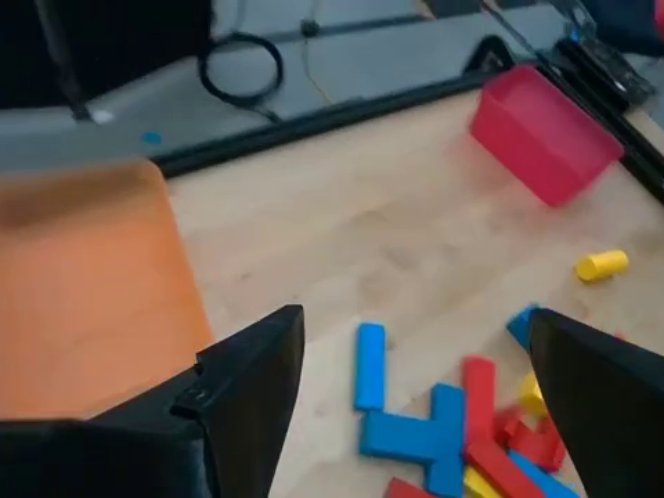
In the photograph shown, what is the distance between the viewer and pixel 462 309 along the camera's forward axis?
45.7cm

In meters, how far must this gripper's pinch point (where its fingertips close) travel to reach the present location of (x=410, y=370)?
0.320

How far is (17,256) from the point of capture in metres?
0.381

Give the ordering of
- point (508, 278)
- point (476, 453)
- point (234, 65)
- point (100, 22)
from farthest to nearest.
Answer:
point (234, 65) → point (100, 22) → point (508, 278) → point (476, 453)

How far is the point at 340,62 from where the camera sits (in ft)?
6.457

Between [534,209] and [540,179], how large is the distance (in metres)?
0.041

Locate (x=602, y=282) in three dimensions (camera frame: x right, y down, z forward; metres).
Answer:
(0.336, 0.042, 0.525)

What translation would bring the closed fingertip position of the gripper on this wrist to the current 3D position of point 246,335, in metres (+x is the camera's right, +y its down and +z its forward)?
(-0.037, -0.003, -0.019)

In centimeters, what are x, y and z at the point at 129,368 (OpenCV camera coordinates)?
(-15.5, 9.2, 35.9)

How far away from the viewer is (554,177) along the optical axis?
0.545m

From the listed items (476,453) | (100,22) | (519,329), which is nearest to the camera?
(476,453)

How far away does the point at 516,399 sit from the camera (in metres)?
0.418

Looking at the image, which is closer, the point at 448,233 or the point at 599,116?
the point at 448,233

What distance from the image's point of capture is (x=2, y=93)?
1393 mm

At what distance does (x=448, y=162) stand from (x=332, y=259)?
0.223 metres

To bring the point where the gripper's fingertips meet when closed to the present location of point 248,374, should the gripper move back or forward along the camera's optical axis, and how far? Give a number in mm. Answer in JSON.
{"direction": "back", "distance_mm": 34}

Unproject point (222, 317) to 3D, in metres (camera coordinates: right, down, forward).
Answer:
(-0.094, 0.059, 0.397)

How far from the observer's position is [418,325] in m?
0.436

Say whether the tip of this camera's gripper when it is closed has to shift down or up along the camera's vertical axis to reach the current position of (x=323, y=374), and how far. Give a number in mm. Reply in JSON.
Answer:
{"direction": "down", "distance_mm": 89}

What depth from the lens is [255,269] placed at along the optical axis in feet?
1.401

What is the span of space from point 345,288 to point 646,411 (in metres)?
0.378

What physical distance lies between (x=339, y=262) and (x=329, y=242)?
0.93 inches

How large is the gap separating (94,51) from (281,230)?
51.34 inches

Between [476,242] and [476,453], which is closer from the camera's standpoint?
[476,453]

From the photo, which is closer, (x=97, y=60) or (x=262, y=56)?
(x=97, y=60)

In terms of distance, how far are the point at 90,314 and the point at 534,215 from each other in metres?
0.496

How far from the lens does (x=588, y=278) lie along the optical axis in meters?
0.510
